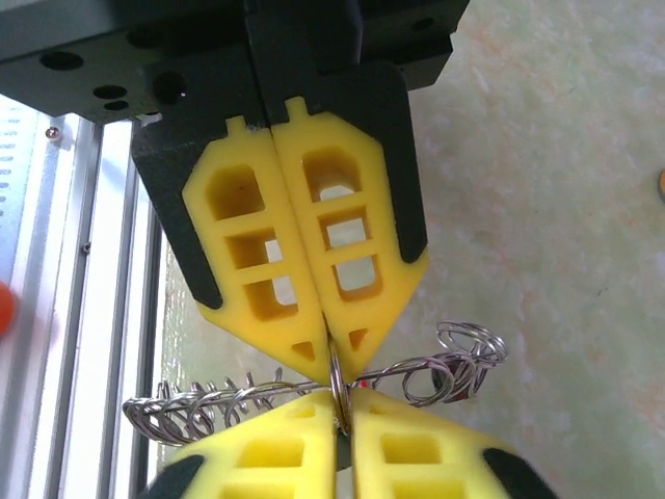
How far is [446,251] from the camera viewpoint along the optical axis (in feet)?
1.03

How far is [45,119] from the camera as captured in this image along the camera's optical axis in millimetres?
313

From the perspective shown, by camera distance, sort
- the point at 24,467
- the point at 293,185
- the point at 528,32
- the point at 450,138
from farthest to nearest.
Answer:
1. the point at 528,32
2. the point at 450,138
3. the point at 24,467
4. the point at 293,185

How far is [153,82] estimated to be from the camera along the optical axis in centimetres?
7.5

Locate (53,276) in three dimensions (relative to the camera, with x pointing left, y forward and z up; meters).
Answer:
(0.197, 0.280, -0.018)

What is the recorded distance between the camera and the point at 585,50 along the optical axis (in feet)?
1.28

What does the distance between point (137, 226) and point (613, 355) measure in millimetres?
369

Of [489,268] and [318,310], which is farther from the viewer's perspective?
[489,268]

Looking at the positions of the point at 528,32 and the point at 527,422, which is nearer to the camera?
the point at 527,422

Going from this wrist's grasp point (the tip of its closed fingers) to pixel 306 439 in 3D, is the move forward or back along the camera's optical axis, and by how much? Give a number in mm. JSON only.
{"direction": "back", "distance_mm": 23}

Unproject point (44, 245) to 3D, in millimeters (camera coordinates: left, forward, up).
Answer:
(207, 285, 3)

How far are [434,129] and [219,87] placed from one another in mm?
302

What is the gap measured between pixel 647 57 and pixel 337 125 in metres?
0.48

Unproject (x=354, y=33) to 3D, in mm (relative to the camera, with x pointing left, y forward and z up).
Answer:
(-3, 71, 38)

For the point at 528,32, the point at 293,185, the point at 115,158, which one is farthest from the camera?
the point at 528,32

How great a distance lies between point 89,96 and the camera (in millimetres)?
87

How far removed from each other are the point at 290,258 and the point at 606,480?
1.034 feet

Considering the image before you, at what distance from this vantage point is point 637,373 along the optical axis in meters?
0.30

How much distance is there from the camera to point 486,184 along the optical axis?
335 mm

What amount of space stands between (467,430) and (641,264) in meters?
0.34

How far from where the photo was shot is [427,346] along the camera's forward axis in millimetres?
291

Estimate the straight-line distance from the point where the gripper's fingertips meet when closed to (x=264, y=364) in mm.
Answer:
194

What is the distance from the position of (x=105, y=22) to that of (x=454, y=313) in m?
0.28

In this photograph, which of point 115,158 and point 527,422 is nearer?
point 527,422

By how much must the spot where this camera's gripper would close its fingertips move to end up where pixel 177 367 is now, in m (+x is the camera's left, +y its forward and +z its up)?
(0.108, 0.177, -0.042)

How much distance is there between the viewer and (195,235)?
0.08 metres

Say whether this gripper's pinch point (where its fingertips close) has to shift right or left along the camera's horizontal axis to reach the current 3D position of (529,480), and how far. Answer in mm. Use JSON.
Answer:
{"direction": "right", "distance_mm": 25}
